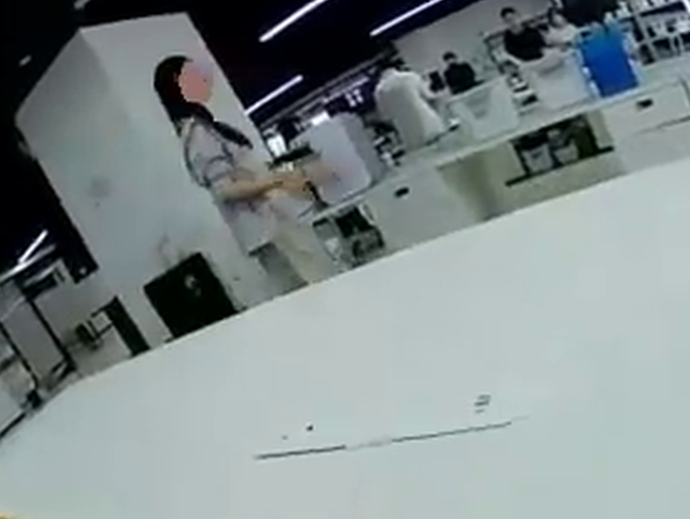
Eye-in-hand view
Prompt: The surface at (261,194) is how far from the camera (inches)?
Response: Approx. 105.4 inches.

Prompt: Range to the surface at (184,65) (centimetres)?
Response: Approx. 288.0 centimetres.

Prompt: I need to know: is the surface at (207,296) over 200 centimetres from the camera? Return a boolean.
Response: True

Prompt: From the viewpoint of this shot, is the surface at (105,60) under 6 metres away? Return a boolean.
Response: True

